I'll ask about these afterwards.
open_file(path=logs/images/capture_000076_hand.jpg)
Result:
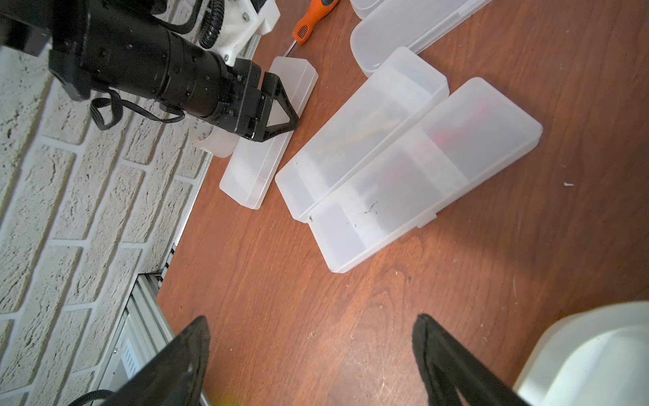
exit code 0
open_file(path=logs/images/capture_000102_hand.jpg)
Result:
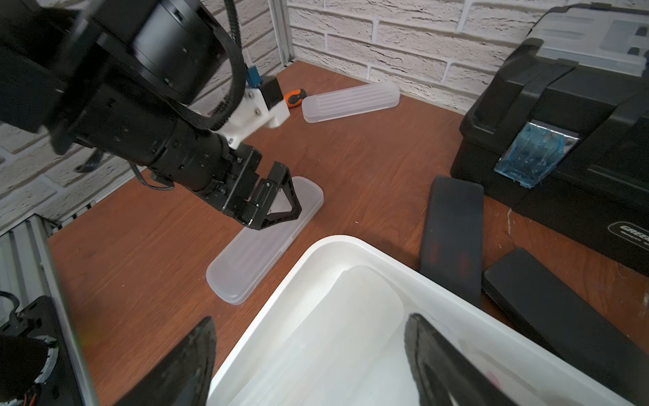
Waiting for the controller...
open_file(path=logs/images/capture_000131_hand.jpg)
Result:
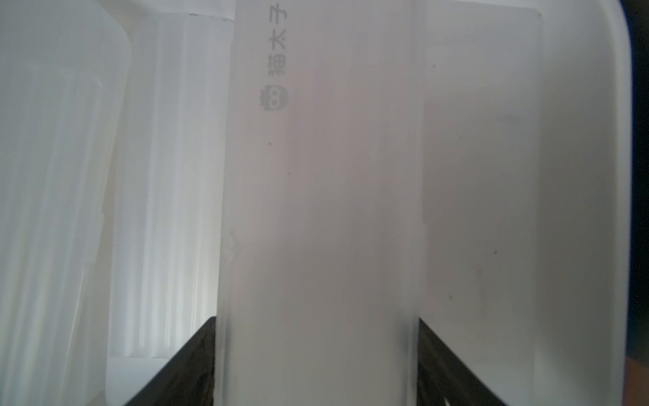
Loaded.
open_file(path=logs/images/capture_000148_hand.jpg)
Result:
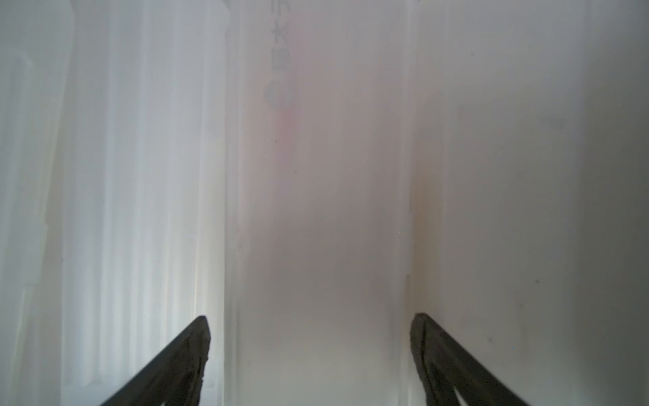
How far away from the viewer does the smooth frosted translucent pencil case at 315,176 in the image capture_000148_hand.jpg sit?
Approximately 10.4 centimetres
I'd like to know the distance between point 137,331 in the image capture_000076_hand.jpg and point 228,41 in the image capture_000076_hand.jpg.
Approximately 51.6 centimetres
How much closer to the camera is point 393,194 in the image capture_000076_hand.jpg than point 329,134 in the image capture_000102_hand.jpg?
27.0 centimetres
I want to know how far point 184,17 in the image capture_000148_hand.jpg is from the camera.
Approximately 10.4 centimetres
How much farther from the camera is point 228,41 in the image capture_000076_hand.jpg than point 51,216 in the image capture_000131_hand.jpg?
11.9 centimetres
